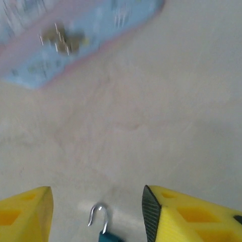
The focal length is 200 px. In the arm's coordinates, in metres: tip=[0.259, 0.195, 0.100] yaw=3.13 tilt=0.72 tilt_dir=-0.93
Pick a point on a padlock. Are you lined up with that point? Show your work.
Padlock: pixel (101, 225)
Where the gripper would land if it went straight down: (147, 169)
Error right in the image ≈ -0.047 m
Error up in the image ≈ -0.058 m
Image right, in the arm's axes = (cos(yaw), sin(yaw)) = (cos(3.13), sin(3.13)) = (-1.000, 0.012)
Image up, in the arm's axes = (-sin(yaw), cos(yaw)) = (-0.012, -1.000)
Move = error right × image right + error up × image up = -0.047 × (-1.000, 0.012) + (-0.058) × (-0.012, -1.000) = (0.048, 0.057) m
Goal = tip + move = (0.259, 0.195) + (0.048, 0.057) = (0.307, 0.252) m
Length of the move = √(0.048² + 0.057²) = 0.075 m
Lined up (within 0.02 m)? 0.075 ≥ 0.02, so no
